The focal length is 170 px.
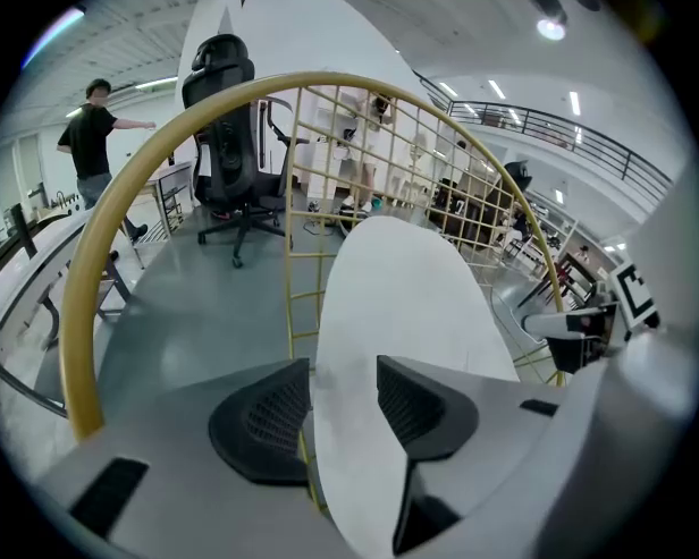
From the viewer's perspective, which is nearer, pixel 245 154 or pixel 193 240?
pixel 245 154

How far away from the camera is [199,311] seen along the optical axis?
0.578m

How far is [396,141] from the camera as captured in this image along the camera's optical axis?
8.054ft

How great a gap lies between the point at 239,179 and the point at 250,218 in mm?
382

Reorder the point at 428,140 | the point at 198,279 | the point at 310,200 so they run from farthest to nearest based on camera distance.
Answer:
1. the point at 428,140
2. the point at 310,200
3. the point at 198,279

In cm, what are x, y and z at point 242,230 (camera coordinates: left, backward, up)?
(64.8, -90.7, 29.6)

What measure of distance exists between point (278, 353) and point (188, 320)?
16.34 inches

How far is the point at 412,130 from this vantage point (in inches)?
95.06

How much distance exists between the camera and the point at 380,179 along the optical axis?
9.480 feet

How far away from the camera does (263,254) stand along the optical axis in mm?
985

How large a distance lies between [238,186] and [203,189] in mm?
218

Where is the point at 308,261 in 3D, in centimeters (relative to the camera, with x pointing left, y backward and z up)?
(26.0, -104.7, 11.5)

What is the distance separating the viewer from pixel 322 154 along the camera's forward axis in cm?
184.0

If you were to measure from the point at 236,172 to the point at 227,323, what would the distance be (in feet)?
2.245

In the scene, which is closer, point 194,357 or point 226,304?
point 194,357

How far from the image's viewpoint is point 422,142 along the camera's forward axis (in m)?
2.675

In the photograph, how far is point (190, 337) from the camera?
0.486m
